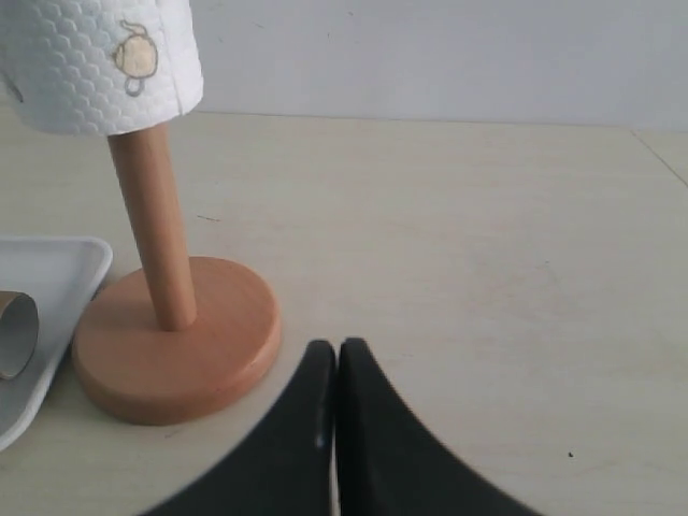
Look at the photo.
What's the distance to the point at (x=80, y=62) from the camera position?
The point at (x=80, y=62) sits about 18.5 centimetres away.
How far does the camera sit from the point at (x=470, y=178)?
Roughly 54.9 centimetres from the viewpoint.
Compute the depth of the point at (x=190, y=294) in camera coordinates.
Depth: 33.4 centimetres.
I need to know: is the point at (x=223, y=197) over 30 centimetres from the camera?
yes
